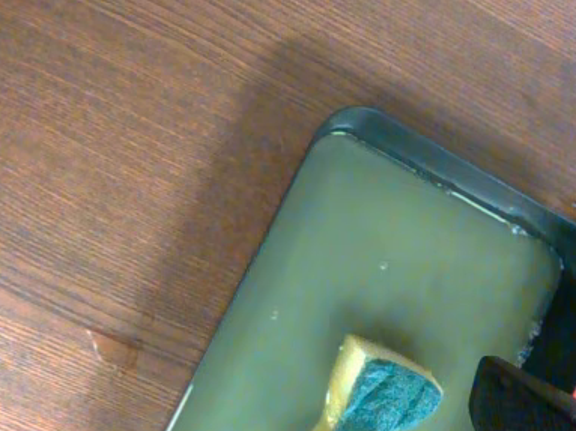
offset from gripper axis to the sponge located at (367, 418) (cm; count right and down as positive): (7.0, 13.7)
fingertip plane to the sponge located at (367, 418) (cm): 11.2
